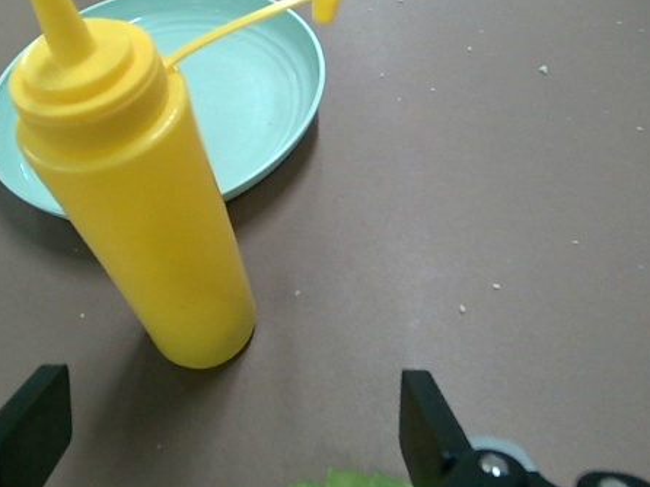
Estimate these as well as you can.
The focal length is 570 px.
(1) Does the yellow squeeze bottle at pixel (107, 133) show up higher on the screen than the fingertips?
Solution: yes
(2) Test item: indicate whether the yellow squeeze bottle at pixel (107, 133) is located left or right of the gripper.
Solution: left
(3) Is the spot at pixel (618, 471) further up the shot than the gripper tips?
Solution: no
